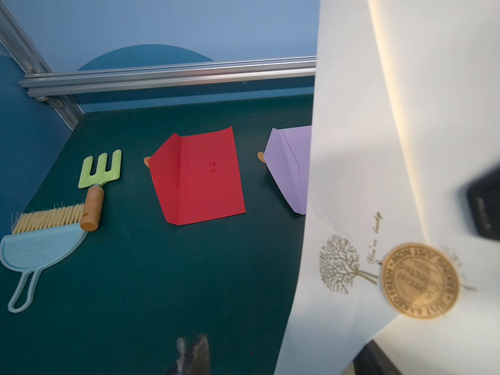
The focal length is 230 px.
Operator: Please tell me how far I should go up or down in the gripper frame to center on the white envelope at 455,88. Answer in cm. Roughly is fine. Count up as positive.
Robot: 9
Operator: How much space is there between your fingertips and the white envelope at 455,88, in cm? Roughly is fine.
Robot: 10
